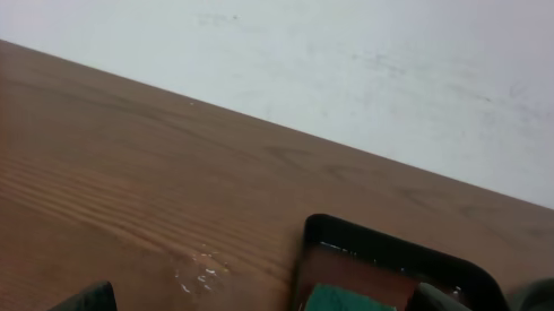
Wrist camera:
> So how far away from us is point [68, 303] in this picture?
75 mm.
> Find the distance between point [384, 8] and the camera.
525 mm.
> From the camera, how far is point [545, 34]?
515 mm.
